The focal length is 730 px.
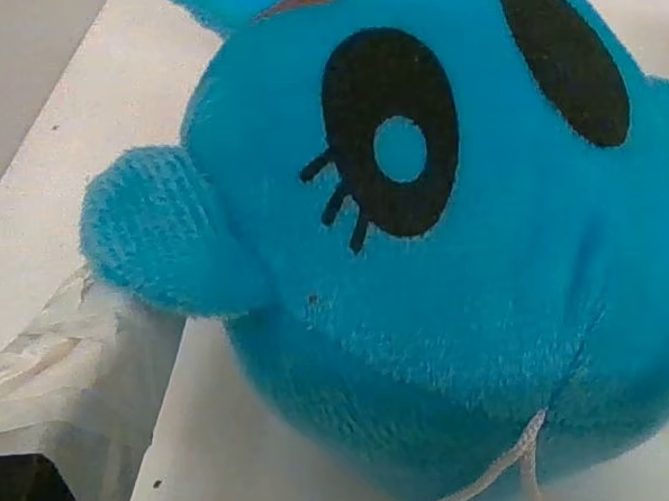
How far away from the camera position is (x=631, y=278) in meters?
0.113

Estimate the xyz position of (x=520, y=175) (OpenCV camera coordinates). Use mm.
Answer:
(29, -12, 112)

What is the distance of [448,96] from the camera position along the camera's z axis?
0.377 ft

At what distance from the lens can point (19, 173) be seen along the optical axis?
10.82 inches

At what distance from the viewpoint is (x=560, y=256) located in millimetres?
111

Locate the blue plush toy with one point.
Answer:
[457,217]

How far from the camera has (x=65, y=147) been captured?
0.283 meters

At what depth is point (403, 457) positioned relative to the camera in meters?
0.123

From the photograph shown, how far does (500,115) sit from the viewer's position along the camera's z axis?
0.376 feet

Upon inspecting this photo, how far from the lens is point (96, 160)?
277mm

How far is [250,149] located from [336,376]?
0.126 feet

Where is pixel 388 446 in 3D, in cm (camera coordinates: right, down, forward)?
(0.9, 3.3, 12.0)
